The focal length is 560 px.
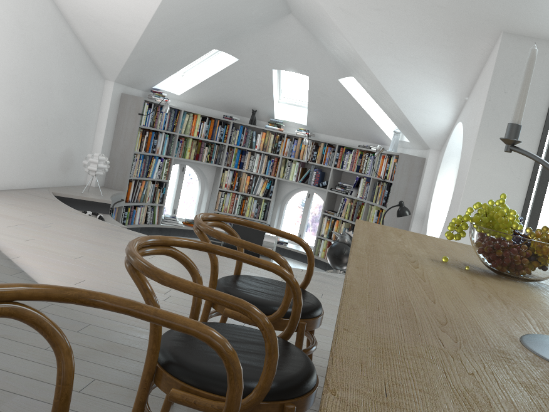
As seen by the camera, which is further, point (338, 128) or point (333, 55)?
point (338, 128)

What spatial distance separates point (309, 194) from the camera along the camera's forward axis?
382 inches

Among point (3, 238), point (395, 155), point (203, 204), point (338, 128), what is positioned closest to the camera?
point (3, 238)

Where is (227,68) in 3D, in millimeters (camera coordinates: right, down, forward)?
(-713, -2073, 8390)

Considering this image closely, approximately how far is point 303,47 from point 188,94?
2115 millimetres

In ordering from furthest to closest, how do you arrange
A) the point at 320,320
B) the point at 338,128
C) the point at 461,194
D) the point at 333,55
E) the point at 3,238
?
the point at 338,128
the point at 333,55
the point at 461,194
the point at 3,238
the point at 320,320

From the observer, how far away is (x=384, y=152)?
8.10 meters

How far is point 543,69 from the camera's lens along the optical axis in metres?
4.66

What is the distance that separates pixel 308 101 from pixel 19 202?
4.80m

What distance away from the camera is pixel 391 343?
89 cm

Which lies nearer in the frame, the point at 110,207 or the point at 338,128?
the point at 110,207

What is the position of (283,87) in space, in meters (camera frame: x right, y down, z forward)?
(0.37, -4.79, 22.43)

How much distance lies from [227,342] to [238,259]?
724 millimetres

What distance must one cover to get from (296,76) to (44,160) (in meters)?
16.7

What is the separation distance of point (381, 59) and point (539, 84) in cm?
153

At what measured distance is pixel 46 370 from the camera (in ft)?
7.41

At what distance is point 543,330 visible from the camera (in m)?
1.22

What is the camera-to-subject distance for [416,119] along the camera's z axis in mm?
6433

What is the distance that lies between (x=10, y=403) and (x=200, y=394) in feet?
3.23

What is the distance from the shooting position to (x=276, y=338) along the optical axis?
130 centimetres

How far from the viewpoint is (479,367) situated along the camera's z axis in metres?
0.86

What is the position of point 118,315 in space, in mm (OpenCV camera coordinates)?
(-845, 593, 3034)

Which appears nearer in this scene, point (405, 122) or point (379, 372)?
point (379, 372)
